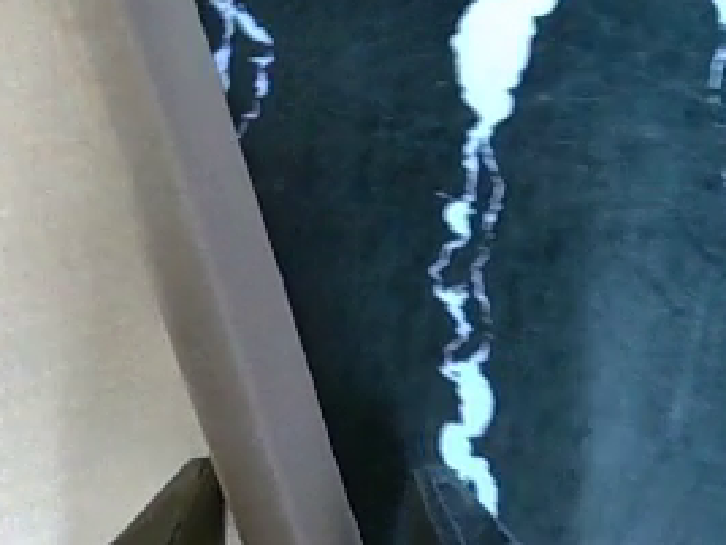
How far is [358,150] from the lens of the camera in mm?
155

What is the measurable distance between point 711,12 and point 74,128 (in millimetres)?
93

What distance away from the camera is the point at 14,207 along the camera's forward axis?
0.155 meters

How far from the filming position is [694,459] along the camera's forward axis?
15.9 cm

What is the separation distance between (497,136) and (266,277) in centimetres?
3.9

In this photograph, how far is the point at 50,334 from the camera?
0.157 metres

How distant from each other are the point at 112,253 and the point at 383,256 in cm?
4.0

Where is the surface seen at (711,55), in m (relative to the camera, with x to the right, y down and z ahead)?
(0.050, -0.031, 0.156)

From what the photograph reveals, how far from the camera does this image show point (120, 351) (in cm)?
15.7

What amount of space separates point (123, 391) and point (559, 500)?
0.222ft

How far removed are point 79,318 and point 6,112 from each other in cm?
3.2

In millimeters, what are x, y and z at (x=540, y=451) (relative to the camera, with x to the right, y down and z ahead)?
(26, 27, 159)

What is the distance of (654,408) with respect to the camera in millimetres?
159

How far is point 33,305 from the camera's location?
0.156 meters

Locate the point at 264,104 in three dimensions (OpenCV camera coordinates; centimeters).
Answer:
(-1.4, -2.4, 15.4)

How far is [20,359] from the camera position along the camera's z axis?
0.157m

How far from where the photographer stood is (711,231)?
6.19 inches

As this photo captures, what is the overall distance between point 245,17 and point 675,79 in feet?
0.204
